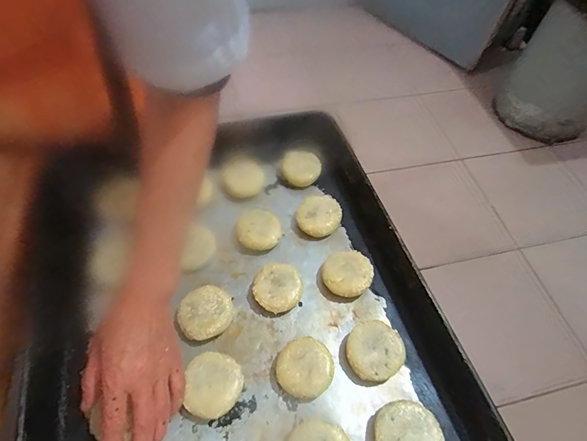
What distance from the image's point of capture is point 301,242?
480mm

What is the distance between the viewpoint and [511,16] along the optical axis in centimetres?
150.8

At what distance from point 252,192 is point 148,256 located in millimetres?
216

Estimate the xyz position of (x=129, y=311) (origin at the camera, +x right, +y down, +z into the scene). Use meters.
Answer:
(-0.144, 0.079, 0.312)

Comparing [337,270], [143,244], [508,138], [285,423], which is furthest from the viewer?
[508,138]

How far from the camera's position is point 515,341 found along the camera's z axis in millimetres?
1380

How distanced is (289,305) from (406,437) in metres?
0.171

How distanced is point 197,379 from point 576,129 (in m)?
1.874

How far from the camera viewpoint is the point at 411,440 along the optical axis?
0.334 meters

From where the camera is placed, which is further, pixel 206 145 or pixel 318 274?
pixel 318 274

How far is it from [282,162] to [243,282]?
19.1cm

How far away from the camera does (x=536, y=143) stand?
1.543 m

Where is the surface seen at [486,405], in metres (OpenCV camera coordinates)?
(0.185, 0.177, 0.343)

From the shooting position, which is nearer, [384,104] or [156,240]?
[156,240]

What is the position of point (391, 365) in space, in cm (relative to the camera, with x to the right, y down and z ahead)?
(10.1, 15.0, 37.1)

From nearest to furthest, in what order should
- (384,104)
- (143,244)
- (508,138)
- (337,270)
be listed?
(143,244) → (337,270) → (508,138) → (384,104)

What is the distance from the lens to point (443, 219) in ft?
5.344

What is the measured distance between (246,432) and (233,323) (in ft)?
0.367

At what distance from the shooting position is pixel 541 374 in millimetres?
1308

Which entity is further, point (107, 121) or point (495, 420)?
point (107, 121)

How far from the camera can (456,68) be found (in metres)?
1.818

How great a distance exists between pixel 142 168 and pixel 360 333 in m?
0.277

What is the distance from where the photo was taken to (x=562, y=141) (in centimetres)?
160.9
